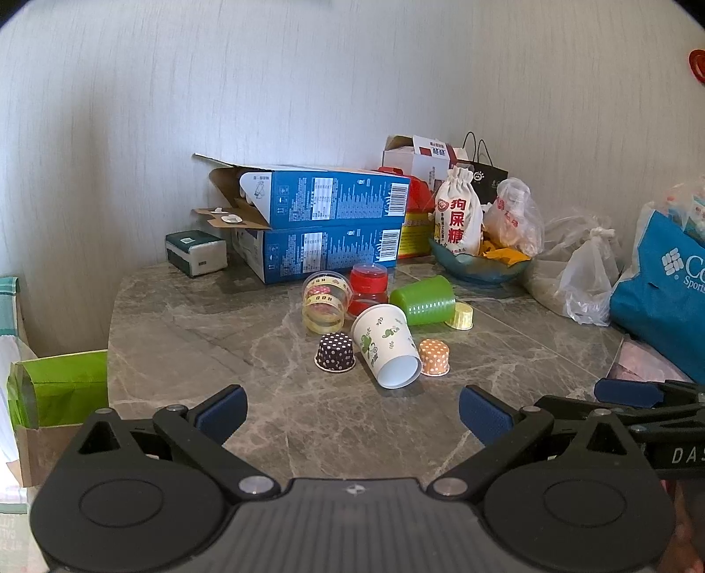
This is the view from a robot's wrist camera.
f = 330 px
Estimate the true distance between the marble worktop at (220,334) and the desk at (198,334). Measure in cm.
3.2
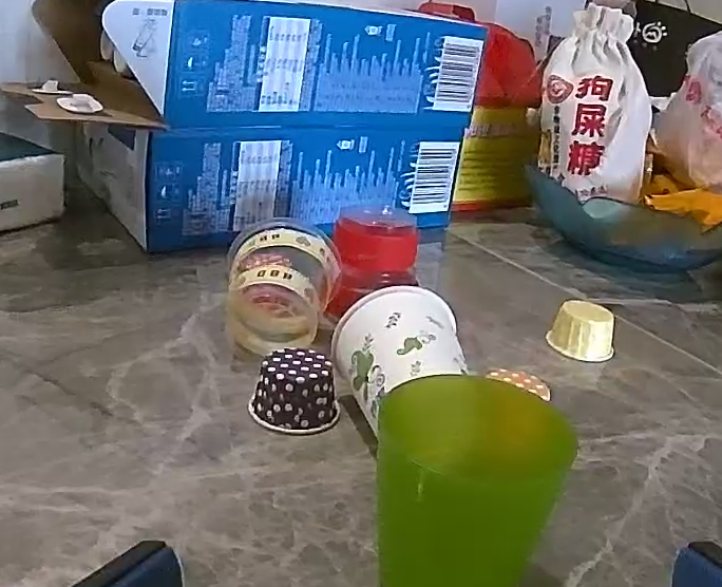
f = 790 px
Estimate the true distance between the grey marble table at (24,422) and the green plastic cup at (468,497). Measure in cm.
25.7
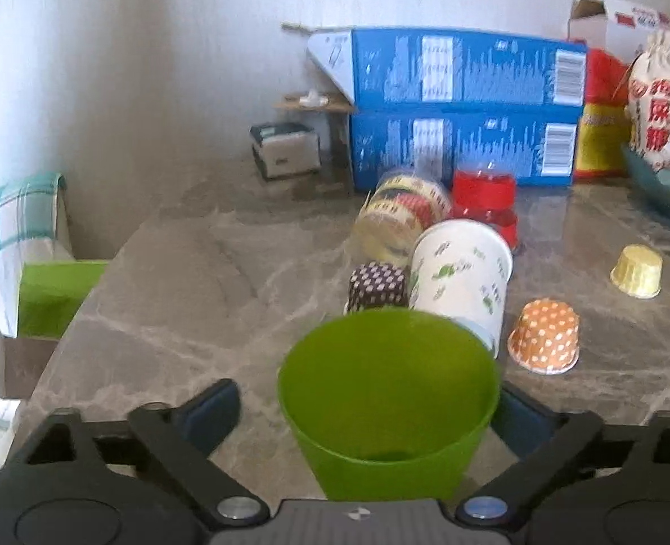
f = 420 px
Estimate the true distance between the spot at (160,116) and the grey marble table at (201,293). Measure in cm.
50.3
